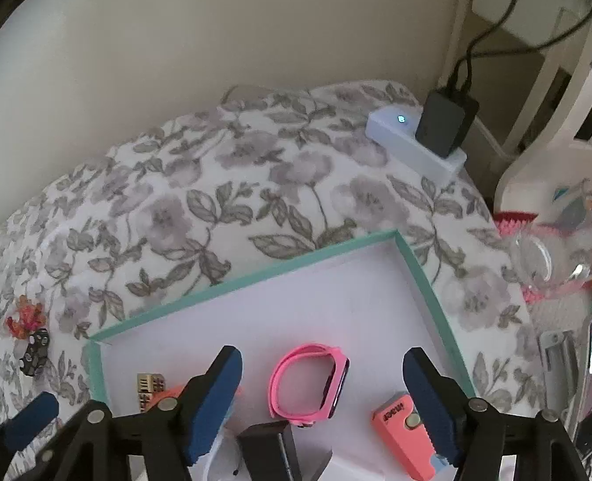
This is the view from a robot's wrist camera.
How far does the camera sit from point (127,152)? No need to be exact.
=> 14 in
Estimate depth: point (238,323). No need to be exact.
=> 8 in
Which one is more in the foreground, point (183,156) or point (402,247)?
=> Point (402,247)
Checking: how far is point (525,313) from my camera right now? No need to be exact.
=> 7 in
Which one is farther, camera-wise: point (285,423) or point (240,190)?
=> Point (240,190)
